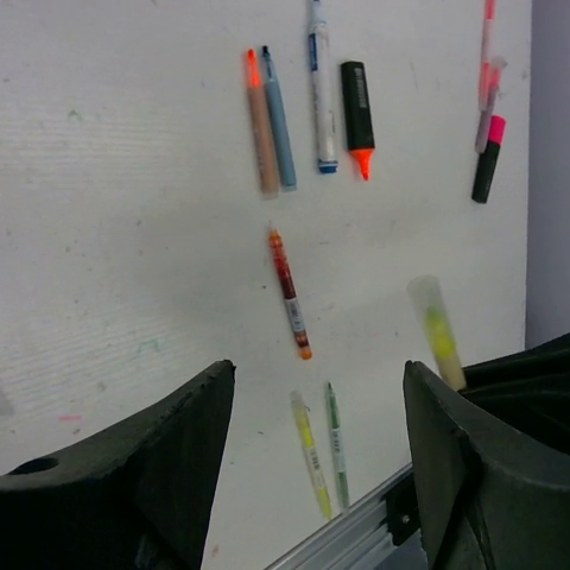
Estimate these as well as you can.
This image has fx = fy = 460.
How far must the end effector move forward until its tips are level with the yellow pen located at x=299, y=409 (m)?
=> approx. 0.11m
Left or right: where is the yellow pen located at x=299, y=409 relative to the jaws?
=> left
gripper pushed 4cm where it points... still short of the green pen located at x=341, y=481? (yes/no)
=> yes
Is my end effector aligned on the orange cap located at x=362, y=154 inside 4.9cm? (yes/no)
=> no
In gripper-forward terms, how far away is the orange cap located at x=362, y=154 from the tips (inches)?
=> approx. 11in
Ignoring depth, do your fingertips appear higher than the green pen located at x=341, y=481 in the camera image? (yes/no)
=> yes
